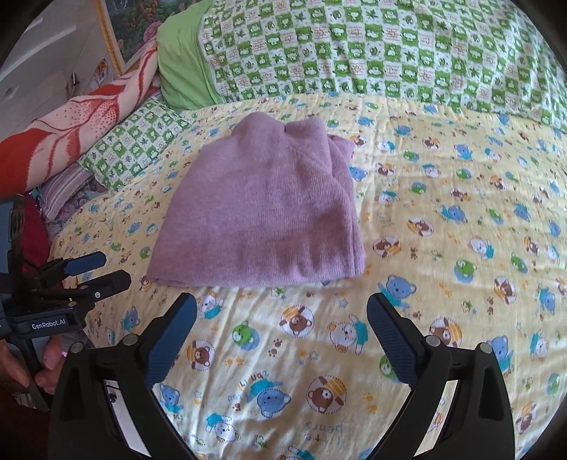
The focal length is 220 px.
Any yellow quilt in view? Yes
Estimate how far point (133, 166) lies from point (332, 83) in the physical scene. 56.7 centimetres
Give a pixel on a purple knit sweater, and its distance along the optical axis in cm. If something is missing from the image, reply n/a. (262, 216), 20.4 centimetres
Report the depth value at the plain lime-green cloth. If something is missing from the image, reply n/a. 49.2 centimetres
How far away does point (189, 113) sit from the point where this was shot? 59.6 centimetres
